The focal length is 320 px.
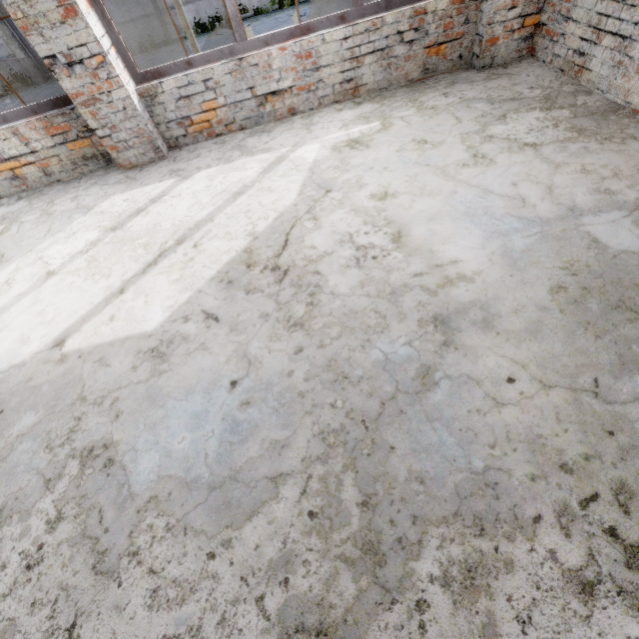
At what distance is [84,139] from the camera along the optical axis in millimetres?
3869

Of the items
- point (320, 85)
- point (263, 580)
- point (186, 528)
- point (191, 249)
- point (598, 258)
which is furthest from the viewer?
point (320, 85)

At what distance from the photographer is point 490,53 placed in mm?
3668

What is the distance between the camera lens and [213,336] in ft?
7.15

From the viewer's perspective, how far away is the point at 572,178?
2.42m

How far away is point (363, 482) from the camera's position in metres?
1.49

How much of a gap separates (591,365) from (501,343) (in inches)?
16.0

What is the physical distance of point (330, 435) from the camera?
1.65 m

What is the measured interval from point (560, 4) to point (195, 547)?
5439 mm

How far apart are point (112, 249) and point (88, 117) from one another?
1.74 meters

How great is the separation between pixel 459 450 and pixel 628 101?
137 inches

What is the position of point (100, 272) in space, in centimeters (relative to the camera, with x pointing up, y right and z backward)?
(43, -197, -287)

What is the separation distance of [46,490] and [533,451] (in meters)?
2.52

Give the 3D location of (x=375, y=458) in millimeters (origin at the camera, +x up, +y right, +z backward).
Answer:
(-673, 273, -1544)

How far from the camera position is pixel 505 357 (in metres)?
1.71

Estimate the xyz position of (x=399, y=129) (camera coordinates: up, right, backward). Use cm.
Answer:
(199, 84, -334)

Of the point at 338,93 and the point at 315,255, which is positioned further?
the point at 338,93

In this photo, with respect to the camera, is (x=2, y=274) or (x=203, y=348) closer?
(x=203, y=348)

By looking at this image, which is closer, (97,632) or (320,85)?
(97,632)

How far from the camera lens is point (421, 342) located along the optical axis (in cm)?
186

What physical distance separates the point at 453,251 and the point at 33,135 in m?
4.87

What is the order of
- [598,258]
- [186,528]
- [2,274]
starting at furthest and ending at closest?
[2,274] → [598,258] → [186,528]

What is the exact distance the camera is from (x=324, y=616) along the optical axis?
125 centimetres
